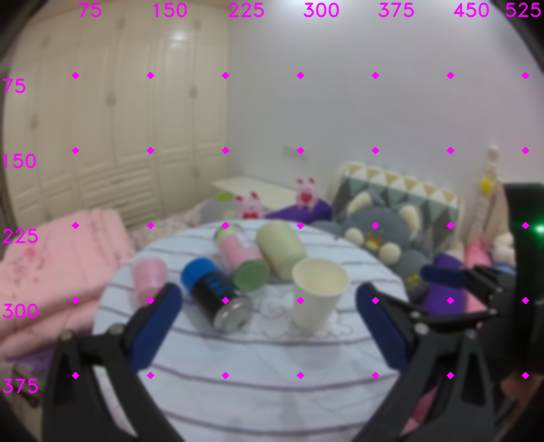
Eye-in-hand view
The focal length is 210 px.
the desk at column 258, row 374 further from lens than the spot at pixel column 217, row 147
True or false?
false
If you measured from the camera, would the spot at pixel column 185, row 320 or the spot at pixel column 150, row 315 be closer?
the spot at pixel column 150, row 315
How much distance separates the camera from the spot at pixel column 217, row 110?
74.1 inches
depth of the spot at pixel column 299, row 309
9.8 inches
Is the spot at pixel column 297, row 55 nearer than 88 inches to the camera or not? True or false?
true
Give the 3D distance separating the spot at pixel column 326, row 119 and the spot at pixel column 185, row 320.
53.0 inches
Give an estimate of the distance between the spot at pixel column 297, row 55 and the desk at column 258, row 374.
67.4 inches
